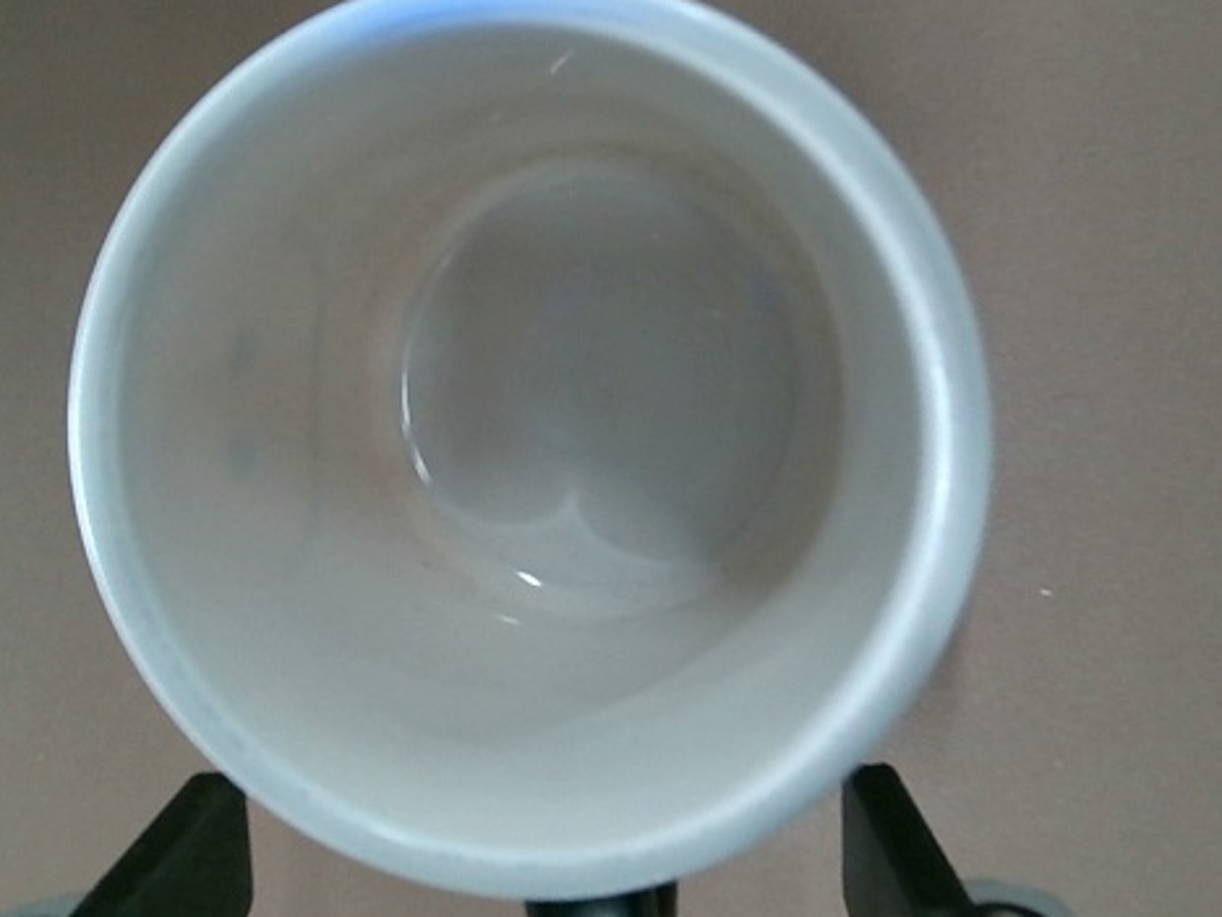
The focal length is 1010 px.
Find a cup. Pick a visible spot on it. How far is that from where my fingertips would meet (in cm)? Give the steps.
Where the fingertips would meet: at (548, 782), depth ~ 16.4 cm
Cup: at (531, 416), depth ~ 19.0 cm
Ahead = object depth - fingertip depth = 19.0 - 16.4 = 2.6 cm
Right of the fingertips ~ -0.5 cm
Down from the fingertips ~ -5.9 cm
Distance = sqrt(ahead**2 + right**2 + down**2) = sqrt(2.6**2 + (-0.5)**2 + (-5.9)**2) = 6.5 cm
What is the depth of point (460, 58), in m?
0.119
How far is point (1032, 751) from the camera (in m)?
0.187
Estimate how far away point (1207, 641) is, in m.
0.183
